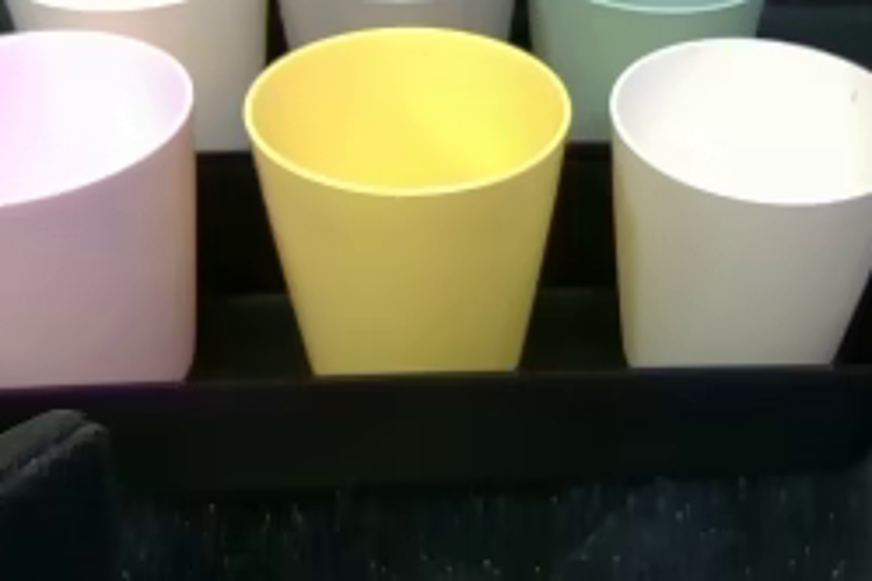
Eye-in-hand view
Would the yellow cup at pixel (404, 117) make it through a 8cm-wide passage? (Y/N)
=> Y
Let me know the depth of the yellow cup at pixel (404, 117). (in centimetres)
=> 30.3cm
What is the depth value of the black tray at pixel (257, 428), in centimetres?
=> 26.1cm
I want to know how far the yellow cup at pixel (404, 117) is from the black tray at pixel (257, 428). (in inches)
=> 3.5in
